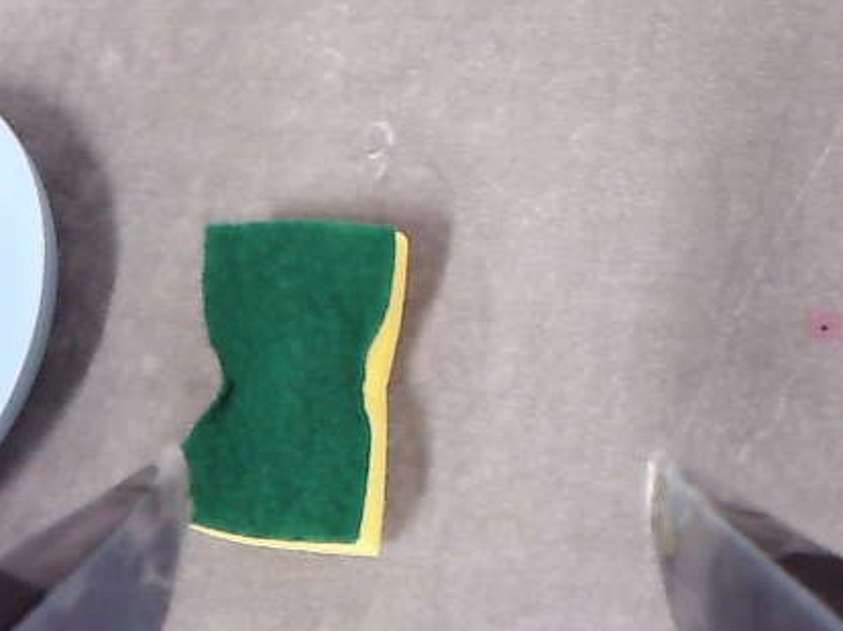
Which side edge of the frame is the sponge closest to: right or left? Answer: Left
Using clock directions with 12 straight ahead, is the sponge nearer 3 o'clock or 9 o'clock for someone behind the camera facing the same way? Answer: 9 o'clock
